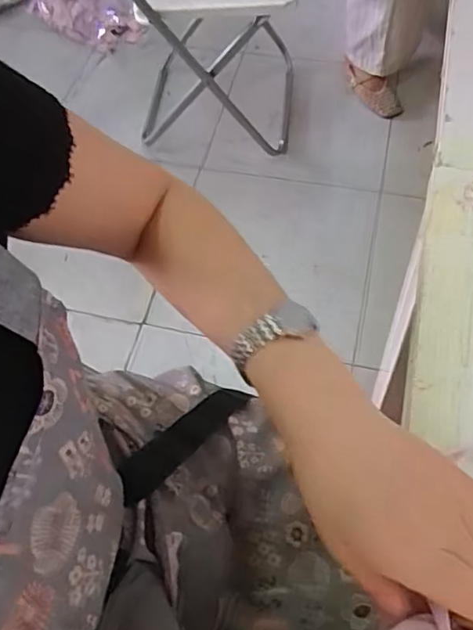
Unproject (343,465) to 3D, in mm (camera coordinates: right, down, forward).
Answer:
(55, 76, 295)

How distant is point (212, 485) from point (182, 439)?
0.197 ft

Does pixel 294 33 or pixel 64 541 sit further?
pixel 294 33

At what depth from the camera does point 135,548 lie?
0.427 m

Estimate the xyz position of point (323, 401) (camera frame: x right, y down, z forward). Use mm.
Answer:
(49, 46, 314)

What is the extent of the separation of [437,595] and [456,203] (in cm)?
28.4

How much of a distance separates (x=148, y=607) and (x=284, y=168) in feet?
3.773

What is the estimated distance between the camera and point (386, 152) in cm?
137.8

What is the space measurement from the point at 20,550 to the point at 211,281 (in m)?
0.178

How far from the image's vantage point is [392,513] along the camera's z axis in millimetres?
281

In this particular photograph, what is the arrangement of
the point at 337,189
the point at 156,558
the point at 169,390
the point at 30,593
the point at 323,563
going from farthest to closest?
the point at 337,189
the point at 169,390
the point at 323,563
the point at 156,558
the point at 30,593

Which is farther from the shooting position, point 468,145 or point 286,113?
point 286,113

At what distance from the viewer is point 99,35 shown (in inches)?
64.18

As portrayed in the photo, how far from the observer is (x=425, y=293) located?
1.317 ft

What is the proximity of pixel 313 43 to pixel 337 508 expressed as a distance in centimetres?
153.2

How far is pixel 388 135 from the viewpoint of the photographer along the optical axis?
1411mm

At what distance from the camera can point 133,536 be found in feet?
1.415

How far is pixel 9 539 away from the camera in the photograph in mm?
270

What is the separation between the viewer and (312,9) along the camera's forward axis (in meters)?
1.594

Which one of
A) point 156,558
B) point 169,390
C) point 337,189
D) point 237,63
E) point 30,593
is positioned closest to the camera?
point 30,593

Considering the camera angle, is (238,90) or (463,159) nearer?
(463,159)

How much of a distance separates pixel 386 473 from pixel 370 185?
1.126 metres

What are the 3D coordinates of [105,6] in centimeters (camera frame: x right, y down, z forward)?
(-37.6, -89.2, 158.0)
